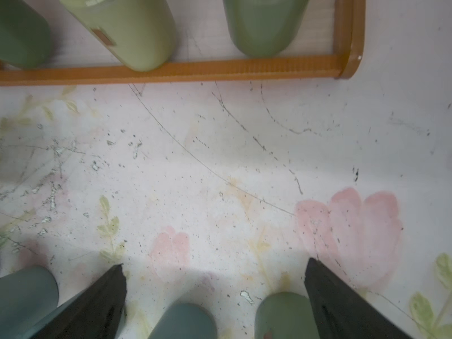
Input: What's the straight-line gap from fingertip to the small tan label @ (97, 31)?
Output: Around 20.3 centimetres, I'd say.
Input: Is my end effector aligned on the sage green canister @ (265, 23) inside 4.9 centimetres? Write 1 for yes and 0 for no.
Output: 0
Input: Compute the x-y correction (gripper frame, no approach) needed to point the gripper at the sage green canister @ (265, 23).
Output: Move 3.9 centimetres right and 11.5 centimetres up.
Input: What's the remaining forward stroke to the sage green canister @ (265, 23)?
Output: Roughly 12.0 centimetres ahead of the tips.
